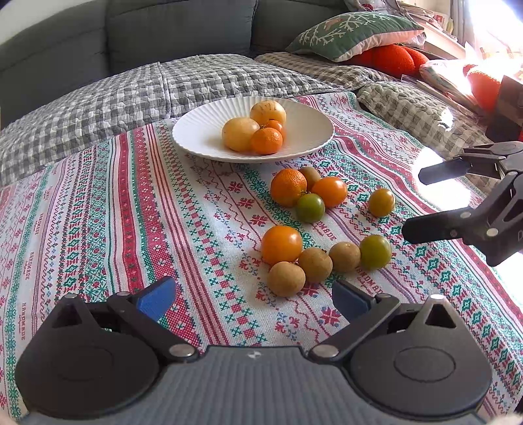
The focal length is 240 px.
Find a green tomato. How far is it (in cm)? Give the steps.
Location: (309, 207)
Edges: (296, 208), (325, 208)
Size in pixels = 325 - 296 = 29 px
True size ≈ 2.7 cm
Distance = focal length * true size / size in pixels = 240 * 2.7 / 29 = 22.3 cm
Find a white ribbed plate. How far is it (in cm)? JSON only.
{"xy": [196, 131], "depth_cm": 30.8}
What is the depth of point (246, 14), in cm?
68.0
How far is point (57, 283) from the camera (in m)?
0.168
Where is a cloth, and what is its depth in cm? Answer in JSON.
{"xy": [129, 211], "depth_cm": 23.3}
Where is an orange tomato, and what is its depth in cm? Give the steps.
Location: (282, 242)
Edges: (261, 247), (302, 241)
Size in pixels = sqrt((302 - 261)^2 + (247 - 241)^2) = 41 px
True size ≈ 3.2 cm
Distance = focal length * true size / size in pixels = 240 * 3.2 / 41 = 18.7 cm
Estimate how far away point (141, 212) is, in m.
0.230
